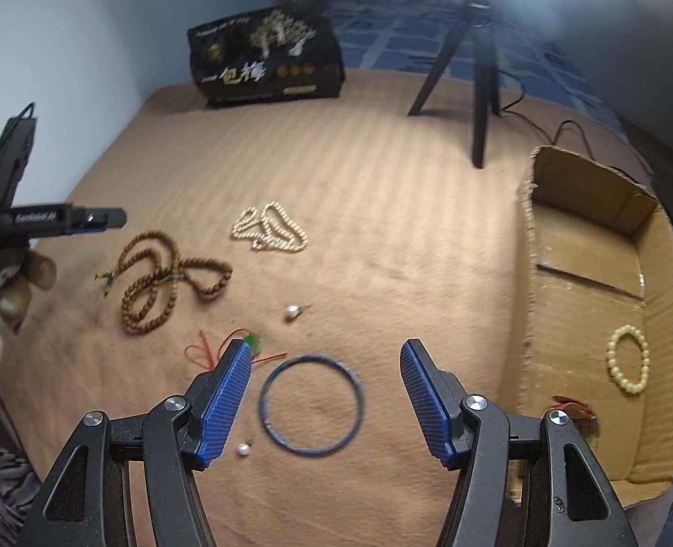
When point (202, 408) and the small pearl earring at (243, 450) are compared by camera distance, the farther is the small pearl earring at (243, 450).
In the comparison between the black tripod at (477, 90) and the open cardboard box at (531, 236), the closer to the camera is the open cardboard box.
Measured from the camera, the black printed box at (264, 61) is 13.6 in away.
